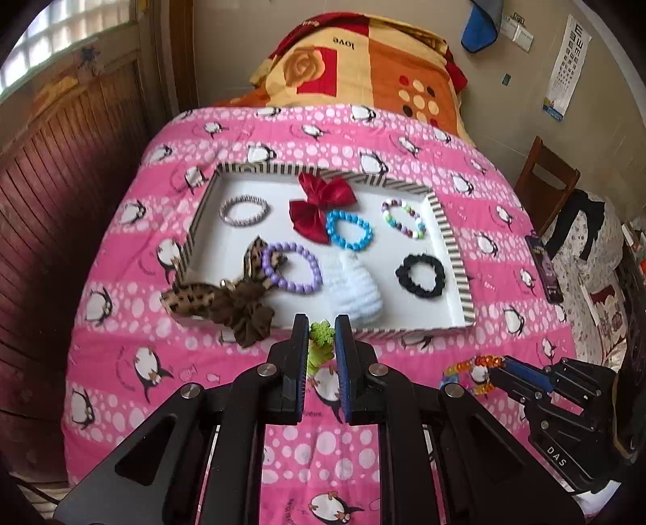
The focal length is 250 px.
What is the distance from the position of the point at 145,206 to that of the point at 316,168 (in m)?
0.256

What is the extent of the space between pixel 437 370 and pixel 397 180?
269 millimetres

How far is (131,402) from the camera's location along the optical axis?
0.564 feet

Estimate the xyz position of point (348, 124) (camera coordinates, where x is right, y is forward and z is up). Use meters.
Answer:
(0.057, 0.431, 0.275)

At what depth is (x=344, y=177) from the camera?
0.345 metres

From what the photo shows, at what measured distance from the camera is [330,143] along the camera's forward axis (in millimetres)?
404

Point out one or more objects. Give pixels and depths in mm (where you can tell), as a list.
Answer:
- black scrunchie (420, 276): 306 mm
- red bow (321, 205): 320 mm
- leopard bow (226, 297): 204 mm
- chair (545, 182)
- striped-rim white tray (454, 246): 301 mm
- white scrunchie (357, 288): 236 mm

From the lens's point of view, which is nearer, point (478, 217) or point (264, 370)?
point (264, 370)

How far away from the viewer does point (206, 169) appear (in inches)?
13.78

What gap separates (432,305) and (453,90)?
643mm

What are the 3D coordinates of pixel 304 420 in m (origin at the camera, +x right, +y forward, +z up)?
(-0.014, 0.202, -0.147)

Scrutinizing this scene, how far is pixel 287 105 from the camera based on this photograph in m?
0.469

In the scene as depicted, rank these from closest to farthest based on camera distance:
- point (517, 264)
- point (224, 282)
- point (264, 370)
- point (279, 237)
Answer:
point (264, 370), point (224, 282), point (279, 237), point (517, 264)

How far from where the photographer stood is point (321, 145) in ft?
1.311

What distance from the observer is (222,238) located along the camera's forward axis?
0.952 ft

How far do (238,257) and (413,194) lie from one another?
0.280m

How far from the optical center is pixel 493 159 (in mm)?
819

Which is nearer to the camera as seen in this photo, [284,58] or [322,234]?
[322,234]
